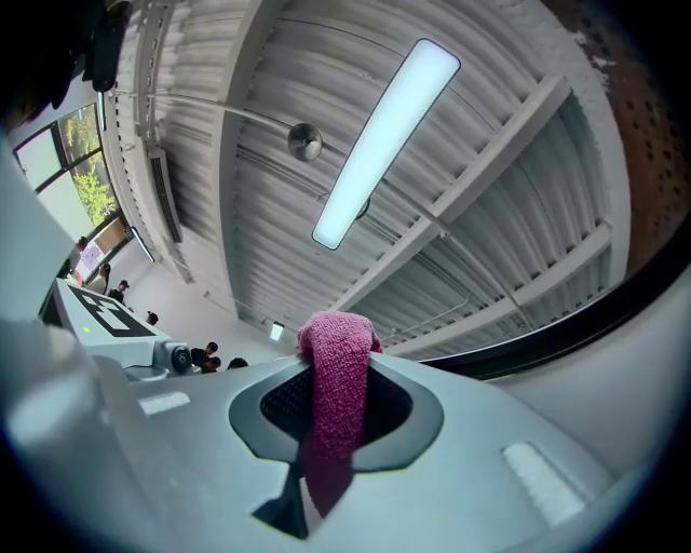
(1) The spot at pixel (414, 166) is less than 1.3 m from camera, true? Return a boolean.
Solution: true
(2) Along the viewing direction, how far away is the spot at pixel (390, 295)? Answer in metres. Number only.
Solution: 1.892
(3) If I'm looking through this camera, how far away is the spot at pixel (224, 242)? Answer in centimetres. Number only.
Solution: 174.2
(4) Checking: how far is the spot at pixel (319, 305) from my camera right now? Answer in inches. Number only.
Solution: 101.7
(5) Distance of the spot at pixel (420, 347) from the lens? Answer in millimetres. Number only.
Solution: 2331
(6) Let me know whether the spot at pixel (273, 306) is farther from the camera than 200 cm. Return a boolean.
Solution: true
